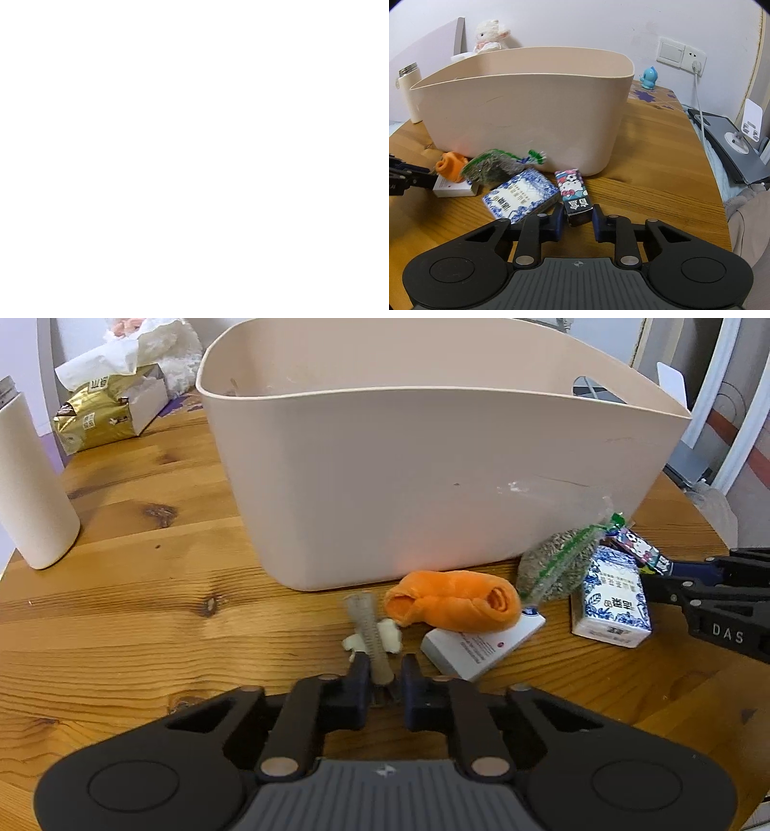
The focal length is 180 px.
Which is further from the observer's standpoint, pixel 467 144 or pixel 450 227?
pixel 467 144

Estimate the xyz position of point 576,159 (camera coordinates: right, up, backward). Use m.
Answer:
(-0.002, 0.007, -0.176)

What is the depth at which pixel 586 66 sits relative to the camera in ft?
0.91

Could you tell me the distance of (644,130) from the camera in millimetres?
296

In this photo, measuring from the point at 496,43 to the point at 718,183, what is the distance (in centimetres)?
77.4

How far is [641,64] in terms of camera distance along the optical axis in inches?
19.68

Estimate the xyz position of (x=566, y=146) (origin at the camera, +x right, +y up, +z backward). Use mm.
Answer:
(-11, 19, -164)

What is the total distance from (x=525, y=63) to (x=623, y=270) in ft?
1.16

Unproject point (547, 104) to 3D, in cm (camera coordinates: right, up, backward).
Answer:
(-2.4, 4.9, -13.3)

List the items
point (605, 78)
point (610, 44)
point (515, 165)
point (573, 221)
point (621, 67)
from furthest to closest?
point (610, 44) → point (621, 67) → point (515, 165) → point (573, 221) → point (605, 78)

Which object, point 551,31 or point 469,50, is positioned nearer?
point 551,31

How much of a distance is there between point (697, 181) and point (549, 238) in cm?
22.3

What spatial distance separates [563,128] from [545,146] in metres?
0.03

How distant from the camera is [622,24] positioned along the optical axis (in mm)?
419

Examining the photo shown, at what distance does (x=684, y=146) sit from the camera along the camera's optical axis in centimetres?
27.1

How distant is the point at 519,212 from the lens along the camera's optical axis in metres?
0.15

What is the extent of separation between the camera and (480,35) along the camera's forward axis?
42.3 cm

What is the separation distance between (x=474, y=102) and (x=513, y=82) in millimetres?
49

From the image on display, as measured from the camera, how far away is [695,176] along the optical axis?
0.22m

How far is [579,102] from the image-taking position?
0.13 metres

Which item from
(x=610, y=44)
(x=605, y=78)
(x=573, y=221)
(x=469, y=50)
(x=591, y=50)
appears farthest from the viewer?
(x=469, y=50)

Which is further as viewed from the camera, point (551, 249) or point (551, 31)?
point (551, 31)

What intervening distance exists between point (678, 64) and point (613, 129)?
0.52 metres
